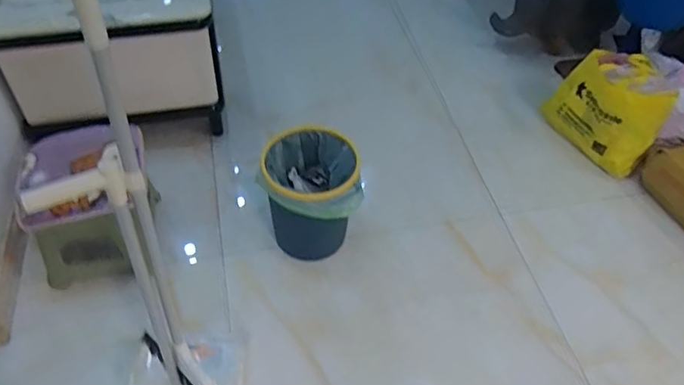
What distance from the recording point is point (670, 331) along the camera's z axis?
1484mm

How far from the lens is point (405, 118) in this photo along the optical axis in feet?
6.701

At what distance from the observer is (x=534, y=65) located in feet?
6.822

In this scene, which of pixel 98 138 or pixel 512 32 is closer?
pixel 98 138

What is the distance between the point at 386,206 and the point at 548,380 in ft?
2.973

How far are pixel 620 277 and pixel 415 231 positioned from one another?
0.576 metres

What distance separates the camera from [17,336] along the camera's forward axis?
1.349 m

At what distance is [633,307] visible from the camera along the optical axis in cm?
152.7

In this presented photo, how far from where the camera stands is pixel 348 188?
1297mm

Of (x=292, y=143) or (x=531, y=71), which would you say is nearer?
(x=292, y=143)

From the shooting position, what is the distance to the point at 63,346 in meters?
1.345

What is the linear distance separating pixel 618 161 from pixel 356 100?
861 millimetres

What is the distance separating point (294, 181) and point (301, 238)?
0.165 meters

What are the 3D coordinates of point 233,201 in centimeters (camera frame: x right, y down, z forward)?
(-33.0, 2.7, 167.9)

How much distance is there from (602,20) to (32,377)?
216.9 cm

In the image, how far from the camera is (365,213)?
213.9cm

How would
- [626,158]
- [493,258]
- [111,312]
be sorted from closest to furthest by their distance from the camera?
[111,312] → [493,258] → [626,158]

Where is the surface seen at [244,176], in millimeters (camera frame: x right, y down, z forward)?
(-310, -50, 1748)

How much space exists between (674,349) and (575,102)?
73.6cm

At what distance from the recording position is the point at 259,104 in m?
1.945

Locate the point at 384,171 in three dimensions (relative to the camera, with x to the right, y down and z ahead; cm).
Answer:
(15.9, -8.0, 210.6)

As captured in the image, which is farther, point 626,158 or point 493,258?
point 626,158

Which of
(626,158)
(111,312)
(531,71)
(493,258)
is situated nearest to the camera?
(111,312)
